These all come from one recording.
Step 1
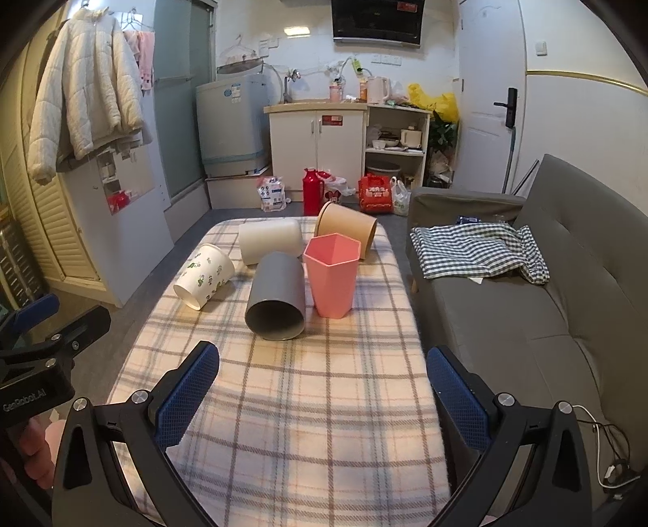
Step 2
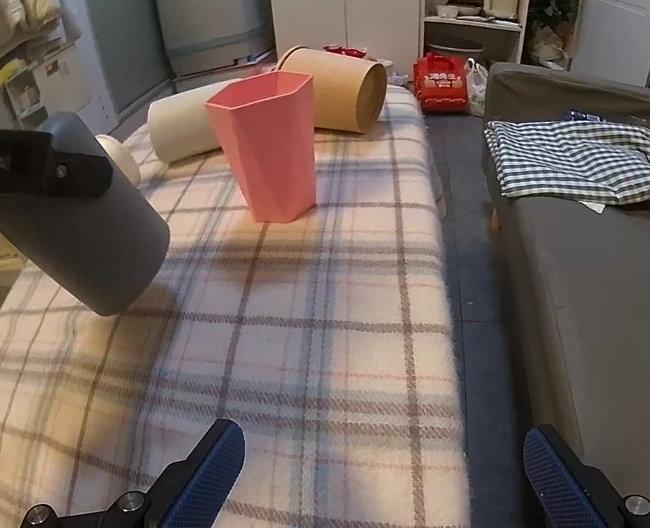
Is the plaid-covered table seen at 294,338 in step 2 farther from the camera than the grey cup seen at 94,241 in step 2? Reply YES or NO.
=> YES.
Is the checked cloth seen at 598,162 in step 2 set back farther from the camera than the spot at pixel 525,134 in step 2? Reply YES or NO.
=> NO.
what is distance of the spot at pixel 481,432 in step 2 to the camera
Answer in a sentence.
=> Relative to the camera, the spot at pixel 481,432 in step 2 sits at a depth of 59.5 cm.
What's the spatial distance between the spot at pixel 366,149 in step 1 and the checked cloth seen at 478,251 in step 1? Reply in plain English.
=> Straight-line distance, the spot at pixel 366,149 in step 1 to the checked cloth seen at 478,251 in step 1: 130.0 cm.
